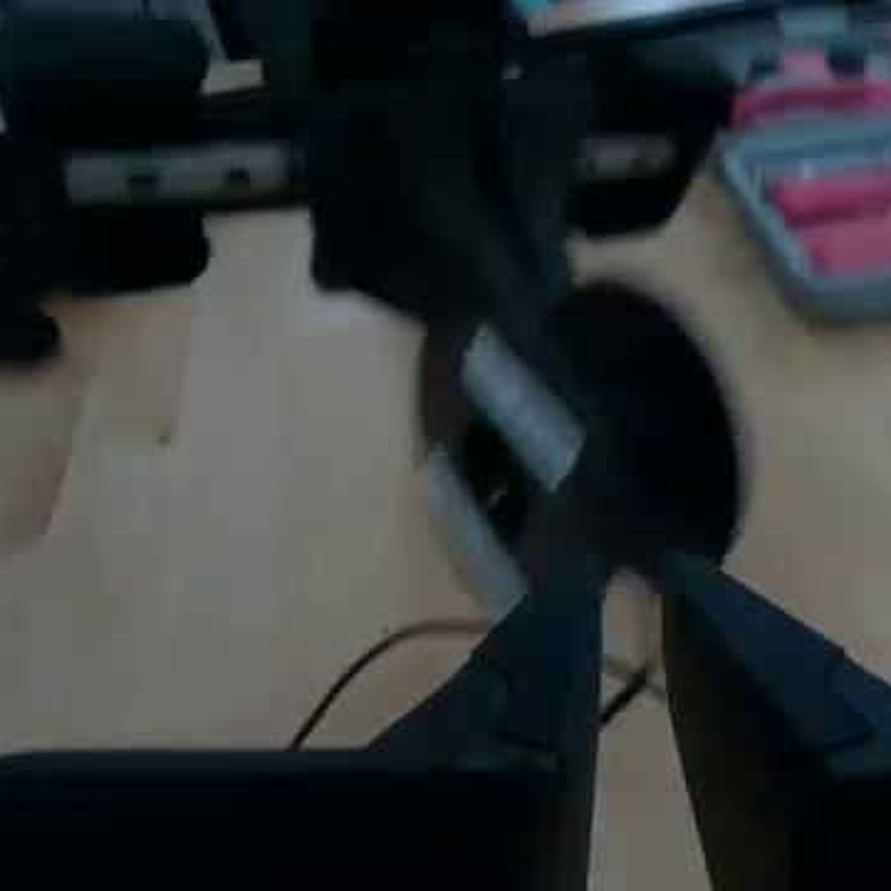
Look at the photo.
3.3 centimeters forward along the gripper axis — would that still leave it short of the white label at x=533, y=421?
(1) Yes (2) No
1
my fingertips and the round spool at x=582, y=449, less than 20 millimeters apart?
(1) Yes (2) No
2
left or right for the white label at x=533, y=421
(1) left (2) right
1
